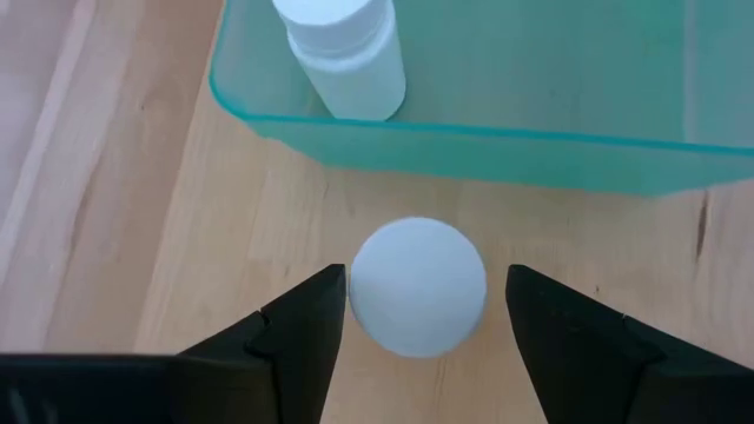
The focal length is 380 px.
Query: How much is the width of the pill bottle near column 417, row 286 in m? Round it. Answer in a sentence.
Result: Measured across, the pill bottle near column 417, row 286 comes to 0.04 m.
